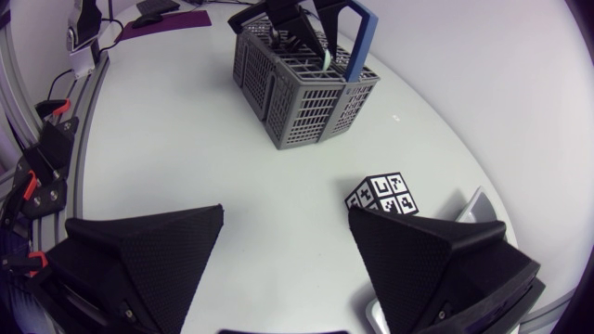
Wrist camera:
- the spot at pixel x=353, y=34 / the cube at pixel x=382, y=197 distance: 815 millimeters
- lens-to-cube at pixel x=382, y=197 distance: 217 millimeters
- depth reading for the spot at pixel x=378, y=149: 358 millimeters
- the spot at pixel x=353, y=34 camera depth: 773 millimeters
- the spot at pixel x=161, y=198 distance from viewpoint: 216 millimeters
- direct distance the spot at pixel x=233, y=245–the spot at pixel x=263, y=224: 42 millimeters
